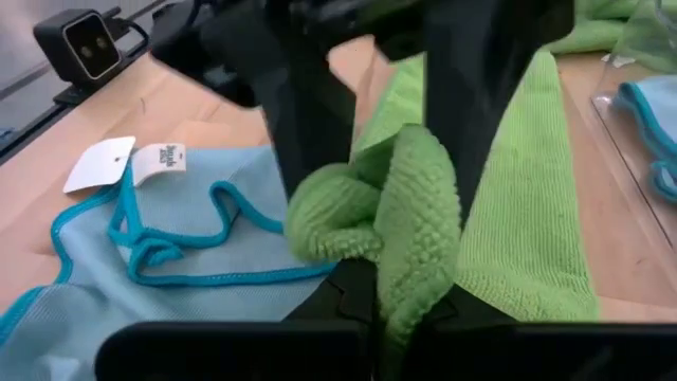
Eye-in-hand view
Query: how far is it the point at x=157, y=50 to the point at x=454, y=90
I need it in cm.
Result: Approximately 11.1 cm
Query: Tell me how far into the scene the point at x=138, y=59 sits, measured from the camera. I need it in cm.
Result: Approximately 33.3 cm
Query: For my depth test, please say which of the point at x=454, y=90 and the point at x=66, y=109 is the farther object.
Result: The point at x=66, y=109
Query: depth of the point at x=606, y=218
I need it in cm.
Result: Approximately 21.6 cm
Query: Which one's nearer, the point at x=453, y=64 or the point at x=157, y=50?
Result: The point at x=453, y=64
